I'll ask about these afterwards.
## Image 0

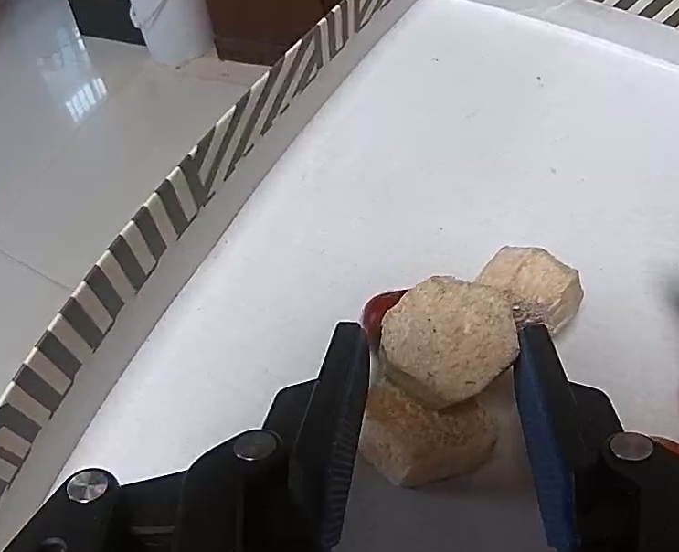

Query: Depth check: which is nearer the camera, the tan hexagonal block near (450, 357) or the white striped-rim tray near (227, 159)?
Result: tan hexagonal block
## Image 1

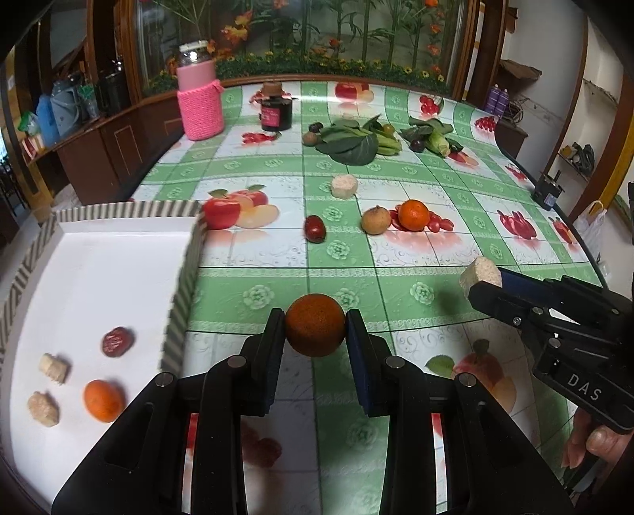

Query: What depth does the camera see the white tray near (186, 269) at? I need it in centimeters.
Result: 16.5
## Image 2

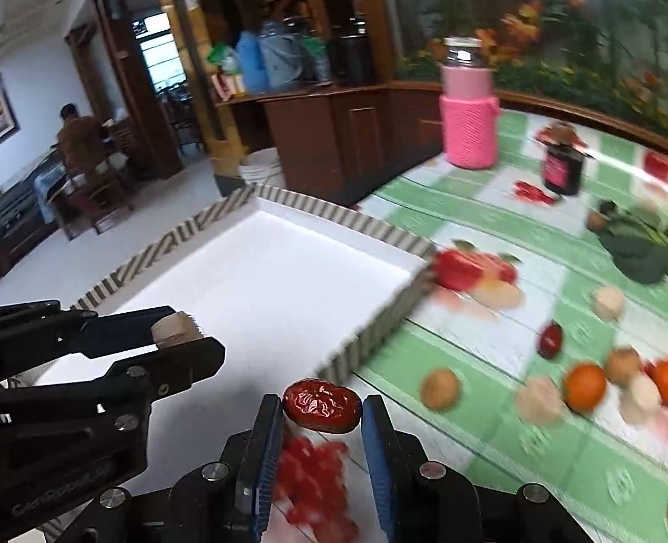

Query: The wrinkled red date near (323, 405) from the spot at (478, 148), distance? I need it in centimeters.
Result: 43.1
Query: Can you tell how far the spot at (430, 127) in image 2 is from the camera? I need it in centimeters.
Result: 128.8
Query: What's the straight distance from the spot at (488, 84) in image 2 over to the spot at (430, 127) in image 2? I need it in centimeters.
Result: 99.5
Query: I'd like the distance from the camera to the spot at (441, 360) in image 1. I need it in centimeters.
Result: 15.3
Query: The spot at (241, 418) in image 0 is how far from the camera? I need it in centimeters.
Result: 14.5
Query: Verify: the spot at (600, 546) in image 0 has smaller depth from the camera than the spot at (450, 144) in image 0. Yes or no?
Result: yes
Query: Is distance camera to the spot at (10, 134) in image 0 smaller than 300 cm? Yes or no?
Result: yes
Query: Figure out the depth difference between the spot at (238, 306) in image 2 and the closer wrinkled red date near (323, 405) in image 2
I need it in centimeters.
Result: 16.3
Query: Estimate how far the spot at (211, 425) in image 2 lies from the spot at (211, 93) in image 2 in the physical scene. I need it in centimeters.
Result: 207.8
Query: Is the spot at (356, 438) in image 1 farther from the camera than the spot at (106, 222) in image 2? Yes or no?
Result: no
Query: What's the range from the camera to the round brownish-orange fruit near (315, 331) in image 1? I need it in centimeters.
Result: 10.6
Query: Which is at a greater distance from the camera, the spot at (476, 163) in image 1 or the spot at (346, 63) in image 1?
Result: spot at (346, 63) in image 1
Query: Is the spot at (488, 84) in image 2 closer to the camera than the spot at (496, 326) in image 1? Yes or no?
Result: no
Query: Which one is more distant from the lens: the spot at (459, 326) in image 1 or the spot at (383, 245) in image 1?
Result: spot at (383, 245) in image 1
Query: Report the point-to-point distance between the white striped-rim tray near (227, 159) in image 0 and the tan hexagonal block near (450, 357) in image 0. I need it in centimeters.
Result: 9.2
